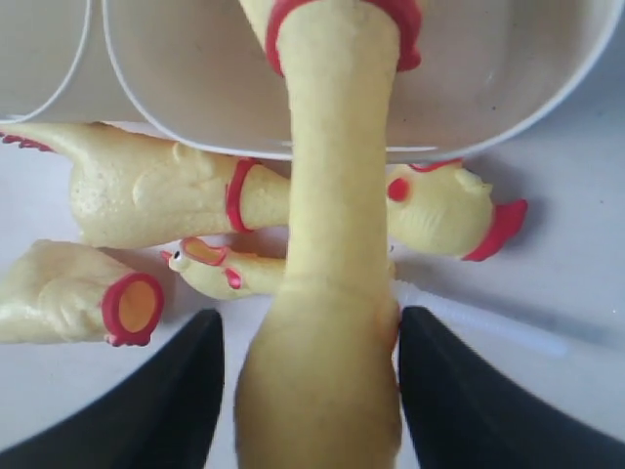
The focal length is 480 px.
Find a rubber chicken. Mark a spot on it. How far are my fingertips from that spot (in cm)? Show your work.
Where the fingertips would meet: pixel (308, 341), depth ≈ 12.0 cm
Rubber chicken: pixel (443, 214), depth ≈ 25.8 cm
Forward = object depth − fingertip depth = 25.8 − 12.0 = 13.8 cm
Right of the fingertips ≈ 7.2 cm
Down from the fingertips ≈ -3.2 cm
Distance = √(forward² + right² + down²) = √(13.8² + 7.2² + (-3.2)²) = 15.9 cm
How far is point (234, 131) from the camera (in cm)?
20.0
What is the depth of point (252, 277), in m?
0.307
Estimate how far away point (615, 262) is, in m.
0.257
